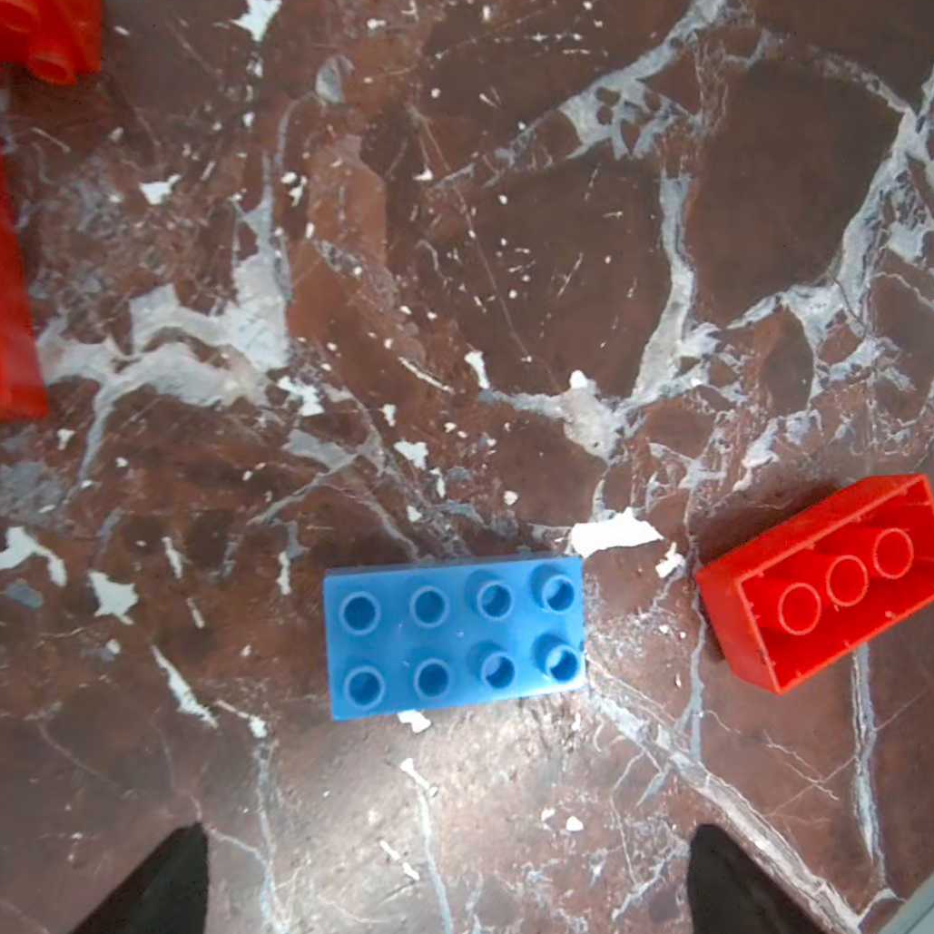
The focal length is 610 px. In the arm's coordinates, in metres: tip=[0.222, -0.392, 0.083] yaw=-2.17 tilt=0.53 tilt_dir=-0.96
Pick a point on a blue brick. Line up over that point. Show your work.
Blue brick: pixel (440, 634)
Spot straight below the gripper: (392, 720)
Gap right in the image ≈ 0.010 m
Gap up in the image ≈ 0.025 m
Image right, in the arm's axes = (cos(yaw), sin(yaw)) = (cos(-2.17), sin(-2.17)) = (-0.564, -0.826)
Image up, in the arm's axes = (-sin(yaw), cos(yaw)) = (0.826, -0.564)
Move = gap right × image right + gap up × image up = 0.010 × (-0.564, -0.826) + 0.025 × (0.826, -0.564) = (0.015, -0.022) m
New position = tip + move = (0.222, -0.392) + (0.015, -0.022) = (0.237, -0.414) m
Distance to move = √(0.015² + (-0.022)²) = 0.027 m
Lined up before moving (within 0.02 m)? 0.027 ≥ 0.02, so no
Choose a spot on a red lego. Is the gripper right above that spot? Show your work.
Red lego: pixel (851, 565)
Spot straight below the gripper: (392, 720)
Gap right in the image ≈ 0.124 m
Gap up in the image ≈ 0.039 m
Image right, in the arm's axes = (cos(yaw), sin(yaw)) = (cos(-2.17), sin(-2.17)) = (-0.564, -0.826)
Image up, in the arm's axes = (-sin(yaw), cos(yaw)) = (0.826, -0.564)
Move = gap right × image right + gap up × image up = 0.124 × (-0.564, -0.826) + 0.039 × (0.826, -0.564) = (-0.038, -0.124) m
New position = tip + move = (0.222, -0.392) + (-0.038, -0.124) = (0.184, -0.516) m
Distance to move = √((-0.038)² + (-0.124)²) = 0.130 m
Lined up (within 0.02 m)? 0.130 ≥ 0.02, so no
